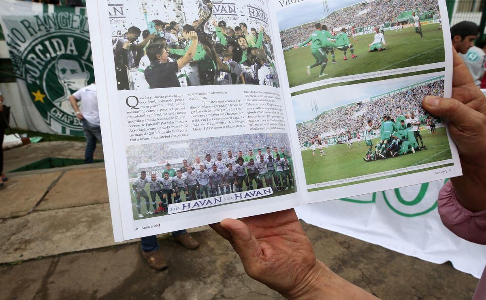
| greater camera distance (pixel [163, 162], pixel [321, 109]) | pixel [321, 109] |
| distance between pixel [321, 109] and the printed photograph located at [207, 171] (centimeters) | 15.8 |
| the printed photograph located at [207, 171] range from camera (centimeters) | 33.8 |
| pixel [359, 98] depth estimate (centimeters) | 38.8 |
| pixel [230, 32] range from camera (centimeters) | 36.1 |
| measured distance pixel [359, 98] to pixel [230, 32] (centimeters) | 17.2 |
